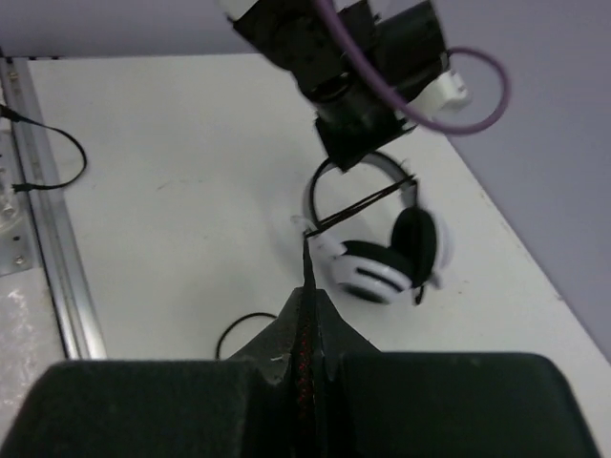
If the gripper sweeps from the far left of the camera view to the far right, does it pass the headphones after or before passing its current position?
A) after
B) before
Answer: A
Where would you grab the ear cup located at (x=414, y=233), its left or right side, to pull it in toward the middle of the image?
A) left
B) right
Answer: A
